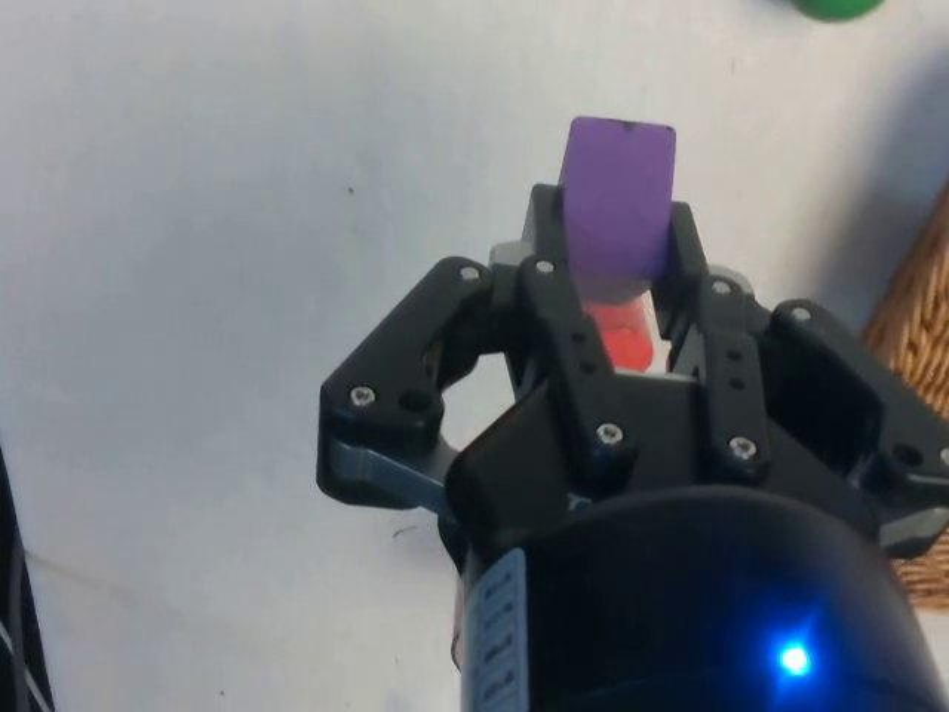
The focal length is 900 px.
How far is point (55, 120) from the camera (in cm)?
39.0
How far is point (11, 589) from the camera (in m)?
0.570
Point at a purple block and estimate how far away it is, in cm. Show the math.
Pixel: (617, 171)
Opposite edges: (610, 279), (621, 123)
Size in pixels = √((621 - 610)² + (279 - 123)²) = 156 px
Physical size ≈ 3.8 cm
Distance = focal length × physical size / size in pixels = 900 × 3.8 / 156 = 21.9 cm
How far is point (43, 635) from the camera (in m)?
0.611
